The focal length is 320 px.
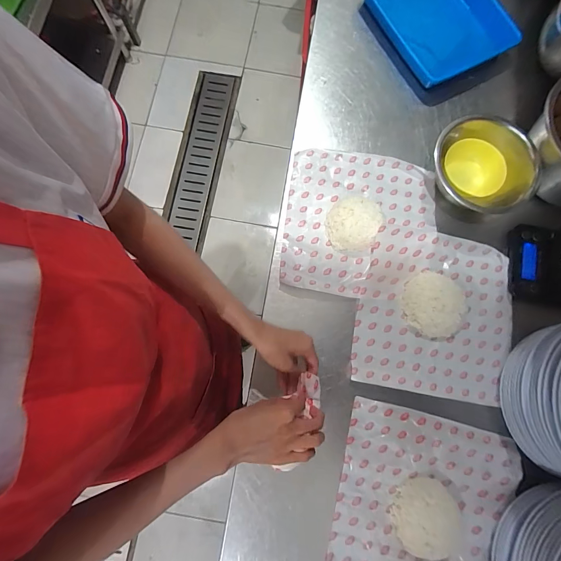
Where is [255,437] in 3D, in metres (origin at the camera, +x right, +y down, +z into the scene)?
(-0.031, 0.191, 0.384)

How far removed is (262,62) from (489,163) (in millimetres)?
1438

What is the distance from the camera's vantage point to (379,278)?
0.517 meters

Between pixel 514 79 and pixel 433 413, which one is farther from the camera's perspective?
pixel 514 79

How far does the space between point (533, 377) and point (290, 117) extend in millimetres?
1455

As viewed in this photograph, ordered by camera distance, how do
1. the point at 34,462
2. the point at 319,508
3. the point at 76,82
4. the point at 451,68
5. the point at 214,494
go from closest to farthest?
the point at 34,462
the point at 76,82
the point at 319,508
the point at 451,68
the point at 214,494

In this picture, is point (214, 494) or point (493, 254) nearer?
point (493, 254)

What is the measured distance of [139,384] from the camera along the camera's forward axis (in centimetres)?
24.5

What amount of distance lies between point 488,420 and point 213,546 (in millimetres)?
1198

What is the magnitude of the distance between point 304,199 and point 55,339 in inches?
17.18

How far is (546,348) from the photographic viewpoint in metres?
0.421

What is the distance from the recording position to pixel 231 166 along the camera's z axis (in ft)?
4.856

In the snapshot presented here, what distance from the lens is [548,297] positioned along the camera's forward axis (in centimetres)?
53.0

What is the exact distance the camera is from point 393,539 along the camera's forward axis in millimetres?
457

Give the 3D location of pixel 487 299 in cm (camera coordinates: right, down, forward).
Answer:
(34.7, 3.2, 52.8)

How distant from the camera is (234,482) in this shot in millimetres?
470

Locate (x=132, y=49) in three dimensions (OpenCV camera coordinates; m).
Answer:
(-0.734, -1.144, 1.563)

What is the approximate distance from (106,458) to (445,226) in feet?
1.946

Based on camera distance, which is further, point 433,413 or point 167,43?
point 167,43

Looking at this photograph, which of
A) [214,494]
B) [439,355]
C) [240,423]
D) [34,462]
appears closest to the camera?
[34,462]

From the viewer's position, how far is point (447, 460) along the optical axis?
47.3cm

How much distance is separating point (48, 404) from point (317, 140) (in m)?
0.550

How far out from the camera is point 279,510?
0.465 meters
